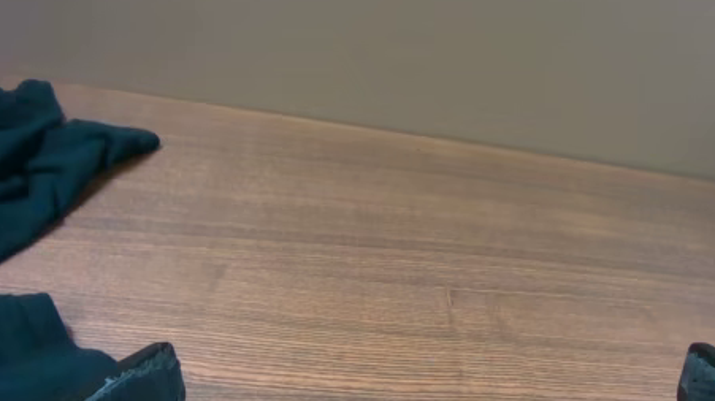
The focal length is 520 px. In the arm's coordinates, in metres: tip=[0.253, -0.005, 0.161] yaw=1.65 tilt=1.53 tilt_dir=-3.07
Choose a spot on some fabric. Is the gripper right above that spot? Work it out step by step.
Fabric: pixel (16, 160)
Going straight down, the gripper lands: below the image
Error right in the image ~ -0.291 m
Error up in the image ~ 0.281 m
Image right, in the arm's axes = (cos(yaw), sin(yaw)) = (cos(1.65), sin(1.65)) = (-0.079, 0.997)
Image up, in the arm's axes = (-sin(yaw), cos(yaw)) = (-0.997, -0.079)
Move = error right * image right + error up * image up = -0.291 * (-0.079, 0.997) + 0.281 * (-0.997, -0.079) = (-0.257, -0.312) m
Goal = tip + move = (0.253, -0.005) + (-0.257, -0.312) = (-0.004, -0.317) m
Distance to move = sqrt((-0.257)**2 + (-0.312)**2) = 0.404 m
Lined up (within 0.02 m)? 0.404 >= 0.02, so no
